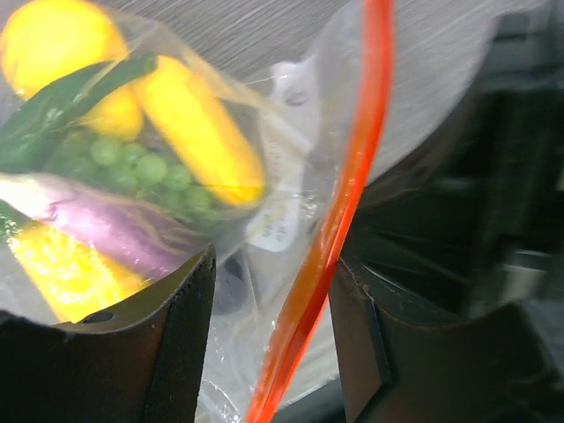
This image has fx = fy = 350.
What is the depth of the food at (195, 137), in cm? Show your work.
Real span ≈ 4.6 cm
Opposite edges: (176, 153), (227, 113)
Apparent span = sqrt((227 - 176)^2 + (153 - 113)^2) = 65 px
Depth = focal length * real span / apparent span = 350 * 4.6 / 65 = 24.8 cm
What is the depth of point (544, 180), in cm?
8.8
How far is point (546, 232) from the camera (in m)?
0.097
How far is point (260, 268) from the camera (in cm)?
26.4
